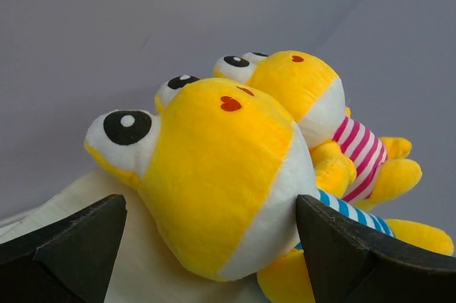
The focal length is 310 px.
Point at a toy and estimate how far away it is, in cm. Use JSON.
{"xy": [296, 77], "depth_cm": 25.8}
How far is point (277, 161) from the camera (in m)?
0.137
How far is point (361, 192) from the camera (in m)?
0.268
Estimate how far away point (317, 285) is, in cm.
11.6
